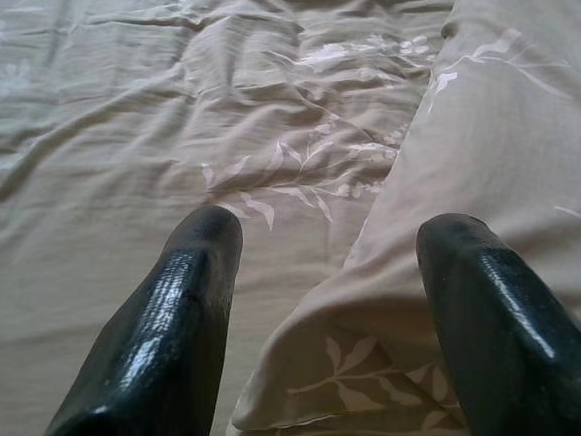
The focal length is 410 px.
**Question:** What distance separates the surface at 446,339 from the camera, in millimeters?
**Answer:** 89 millimeters

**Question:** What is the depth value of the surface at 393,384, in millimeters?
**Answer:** 272 millimeters

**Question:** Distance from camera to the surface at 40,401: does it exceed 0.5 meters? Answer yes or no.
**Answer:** no

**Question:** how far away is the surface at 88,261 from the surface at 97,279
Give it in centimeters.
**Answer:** 1.8 centimeters

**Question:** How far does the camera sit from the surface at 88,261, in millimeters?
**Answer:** 323 millimeters

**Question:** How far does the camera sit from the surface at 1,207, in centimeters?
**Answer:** 33.9 centimeters

